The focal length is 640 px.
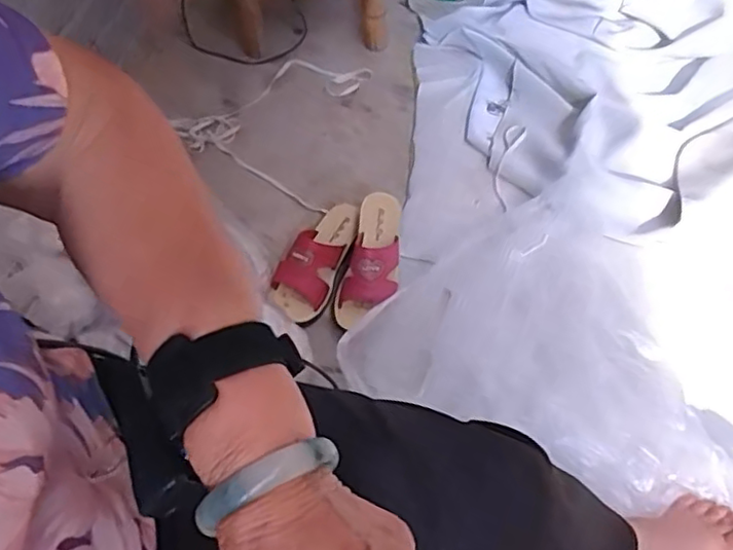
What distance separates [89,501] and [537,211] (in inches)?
34.39

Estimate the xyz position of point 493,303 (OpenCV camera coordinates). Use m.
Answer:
(0.177, 0.039, 0.891)

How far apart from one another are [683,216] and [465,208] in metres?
0.34

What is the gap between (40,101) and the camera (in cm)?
26.3

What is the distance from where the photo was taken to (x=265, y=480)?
26.6 cm

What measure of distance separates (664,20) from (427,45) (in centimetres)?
50.7

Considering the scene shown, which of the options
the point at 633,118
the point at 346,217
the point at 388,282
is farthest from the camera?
the point at 633,118

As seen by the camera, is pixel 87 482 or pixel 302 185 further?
pixel 302 185

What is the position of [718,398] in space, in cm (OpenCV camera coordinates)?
(46.7, 16.3, 85.6)

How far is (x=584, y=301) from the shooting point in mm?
845

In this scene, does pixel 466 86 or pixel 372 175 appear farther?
pixel 466 86

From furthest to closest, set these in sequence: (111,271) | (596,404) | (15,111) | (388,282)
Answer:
(388,282) > (596,404) > (111,271) > (15,111)

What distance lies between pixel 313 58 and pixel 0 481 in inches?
48.29

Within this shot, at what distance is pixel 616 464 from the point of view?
700 millimetres

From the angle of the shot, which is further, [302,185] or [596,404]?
[302,185]

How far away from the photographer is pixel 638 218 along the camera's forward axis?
1.03m

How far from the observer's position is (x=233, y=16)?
1411 mm

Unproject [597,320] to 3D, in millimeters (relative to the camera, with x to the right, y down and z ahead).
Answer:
(296, 58, 824)

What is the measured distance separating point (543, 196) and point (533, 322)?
0.984 ft

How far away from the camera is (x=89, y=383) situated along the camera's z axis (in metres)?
0.39

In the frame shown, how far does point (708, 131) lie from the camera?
1137mm

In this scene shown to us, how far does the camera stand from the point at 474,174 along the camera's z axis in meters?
1.12

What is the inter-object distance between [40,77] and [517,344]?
656mm
